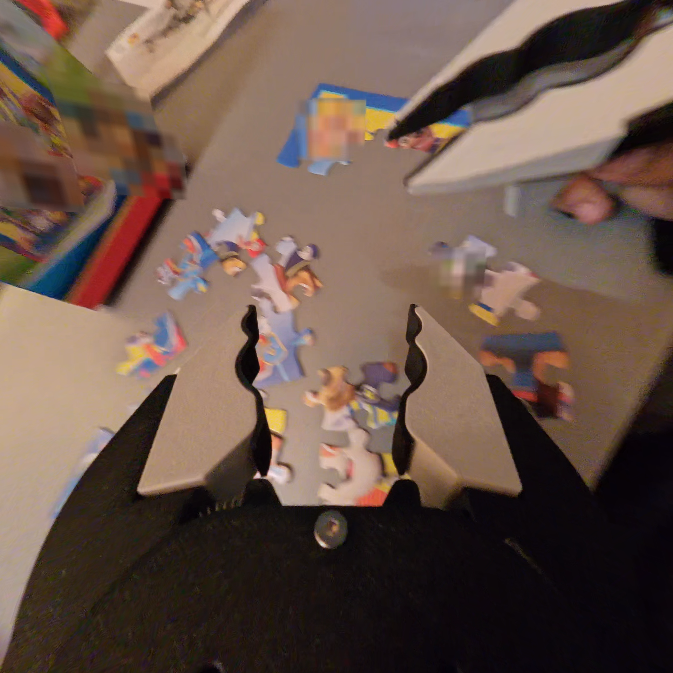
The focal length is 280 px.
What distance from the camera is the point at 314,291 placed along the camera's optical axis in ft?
0.774

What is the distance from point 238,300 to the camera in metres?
0.253

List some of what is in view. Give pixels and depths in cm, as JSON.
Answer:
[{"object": "grey table", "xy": [357, 225], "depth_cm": 23.8}]

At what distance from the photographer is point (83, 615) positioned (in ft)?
0.142

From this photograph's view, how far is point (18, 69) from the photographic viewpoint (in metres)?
0.196

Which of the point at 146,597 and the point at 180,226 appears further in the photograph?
the point at 180,226

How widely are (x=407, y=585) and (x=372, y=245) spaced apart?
0.719ft

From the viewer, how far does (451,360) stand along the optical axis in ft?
0.319

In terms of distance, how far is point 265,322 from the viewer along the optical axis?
242 mm

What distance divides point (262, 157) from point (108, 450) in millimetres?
291

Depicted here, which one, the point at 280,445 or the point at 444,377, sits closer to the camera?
the point at 444,377

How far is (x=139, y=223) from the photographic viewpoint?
0.907 feet

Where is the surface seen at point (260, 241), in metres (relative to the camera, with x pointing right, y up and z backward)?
(-0.069, 0.087, -0.259)

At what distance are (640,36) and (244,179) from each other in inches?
10.64

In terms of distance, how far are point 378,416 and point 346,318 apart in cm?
7.8

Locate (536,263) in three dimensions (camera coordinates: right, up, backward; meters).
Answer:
(0.139, 0.051, -0.197)

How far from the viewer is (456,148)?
0.335ft
